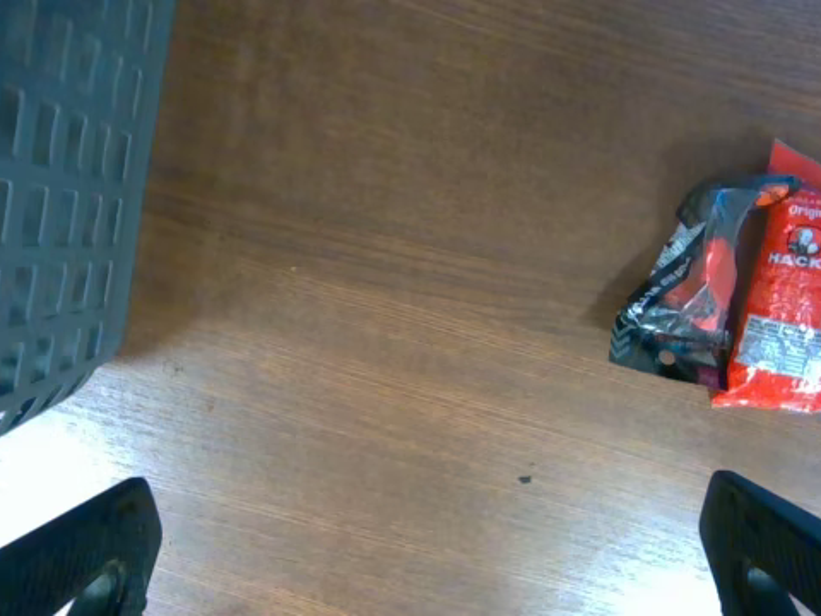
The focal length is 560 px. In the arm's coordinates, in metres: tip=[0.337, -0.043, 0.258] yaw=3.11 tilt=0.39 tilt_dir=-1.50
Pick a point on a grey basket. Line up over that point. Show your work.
Grey basket: at (24, 77)
Going straight down, the gripper lands at: (450, 335)
Error right in the picture ≈ -0.173 m
Error up in the picture ≈ 0.118 m
Picture right, in the arm's axes = (cos(yaw), sin(yaw)) = (cos(3.11), sin(3.11)) = (-1.000, 0.032)
Picture up, in the arm's axes = (-sin(yaw), cos(yaw)) = (-0.032, -1.000)
Move = error right × picture right + error up × picture up = -0.173 × (-1.000, 0.032) + 0.118 × (-0.032, -1.000) = (0.169, -0.124) m
Goal = tip + move = (0.337, -0.043) + (0.169, -0.124) = (0.506, -0.167) m
Distance to move = √(0.169² + (-0.124)²) = 0.210 m
Lined up before the move (within 0.02 m)? 0.210 ≥ 0.02, so no
